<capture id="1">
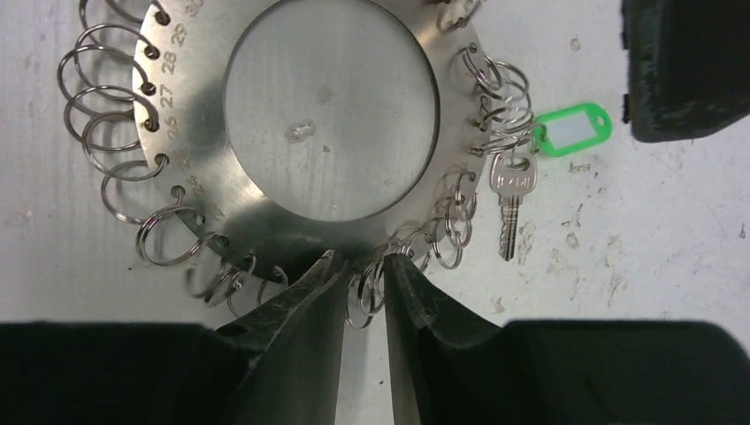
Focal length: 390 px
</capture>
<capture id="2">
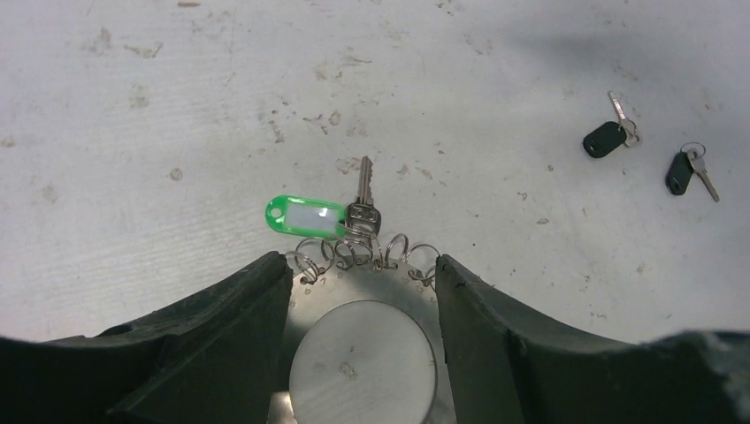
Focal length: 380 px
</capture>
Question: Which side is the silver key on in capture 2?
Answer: right

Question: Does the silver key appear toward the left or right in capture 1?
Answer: right

